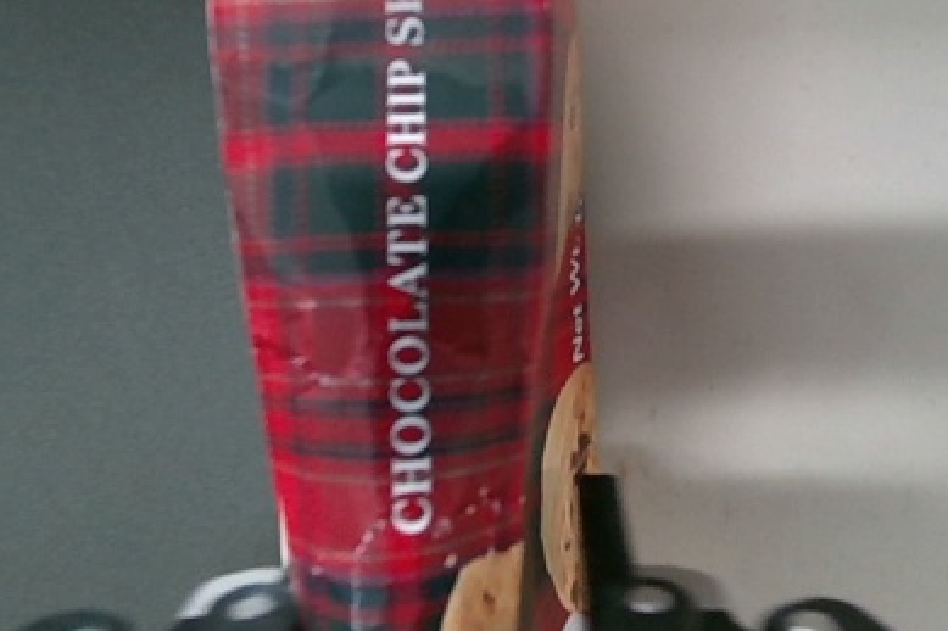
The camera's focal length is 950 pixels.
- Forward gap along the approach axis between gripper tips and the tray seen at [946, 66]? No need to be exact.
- roughly 4 cm
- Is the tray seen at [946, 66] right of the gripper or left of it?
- right
